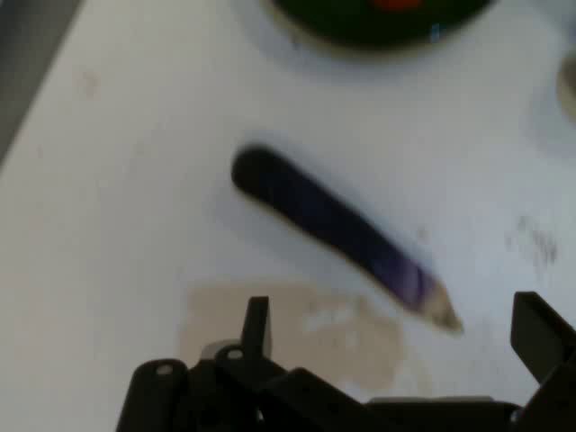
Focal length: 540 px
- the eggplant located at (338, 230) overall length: 20.2 centimeters
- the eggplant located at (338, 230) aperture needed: 3.2 centimeters
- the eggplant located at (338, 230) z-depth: 39.6 centimeters
